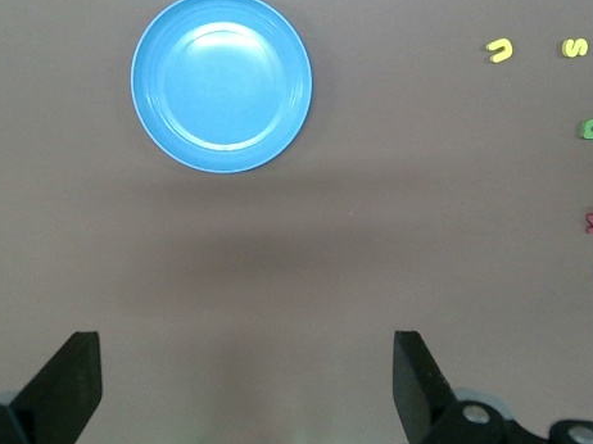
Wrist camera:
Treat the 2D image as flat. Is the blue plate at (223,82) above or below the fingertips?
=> above
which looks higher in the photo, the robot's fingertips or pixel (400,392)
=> the robot's fingertips
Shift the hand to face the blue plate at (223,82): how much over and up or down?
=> left by 5.4 cm, then up by 10.8 cm
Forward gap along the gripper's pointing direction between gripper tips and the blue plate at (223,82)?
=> around 40.9 cm
